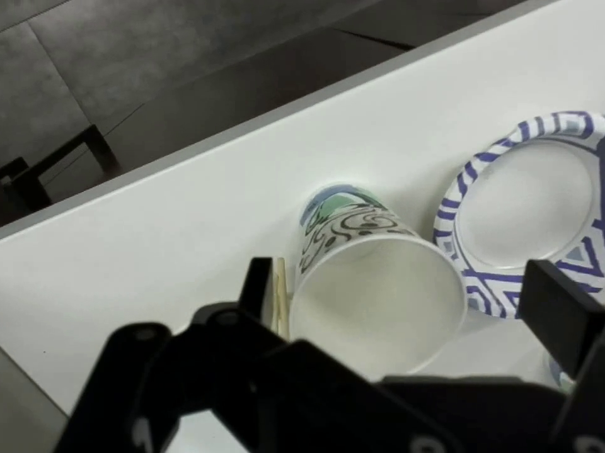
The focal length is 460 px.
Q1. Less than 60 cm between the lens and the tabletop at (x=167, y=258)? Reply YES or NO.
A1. YES

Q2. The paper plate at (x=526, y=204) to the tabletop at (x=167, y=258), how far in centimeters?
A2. 25.9 cm

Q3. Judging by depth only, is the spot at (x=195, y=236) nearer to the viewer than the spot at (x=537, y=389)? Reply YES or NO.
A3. NO

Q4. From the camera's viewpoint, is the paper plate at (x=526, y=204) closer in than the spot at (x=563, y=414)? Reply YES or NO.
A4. NO

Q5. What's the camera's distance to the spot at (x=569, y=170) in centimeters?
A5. 32.1 cm

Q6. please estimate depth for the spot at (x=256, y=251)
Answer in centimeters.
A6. 33.0 cm

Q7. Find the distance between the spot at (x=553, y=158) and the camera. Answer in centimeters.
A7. 31.7 cm

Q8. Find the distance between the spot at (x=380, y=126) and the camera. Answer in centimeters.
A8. 29.9 cm

